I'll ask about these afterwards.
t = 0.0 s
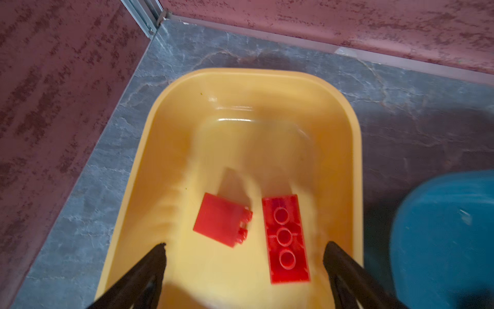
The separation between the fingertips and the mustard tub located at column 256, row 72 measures 12.3cm.
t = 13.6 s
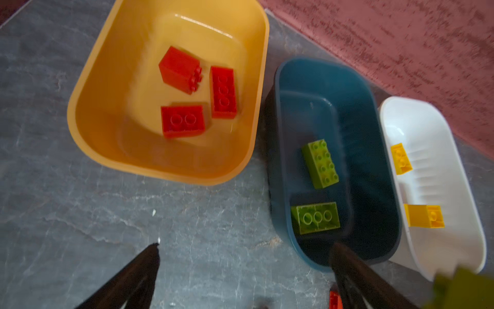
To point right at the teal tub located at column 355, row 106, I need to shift 18.1cm to the right and 2.5cm up.
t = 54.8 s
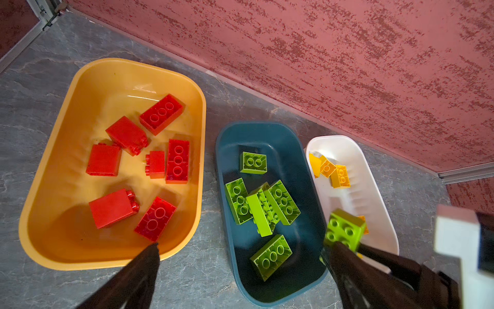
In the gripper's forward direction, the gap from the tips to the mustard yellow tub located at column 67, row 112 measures 14.2cm.
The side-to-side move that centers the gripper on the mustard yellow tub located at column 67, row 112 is 20.5cm to the left.
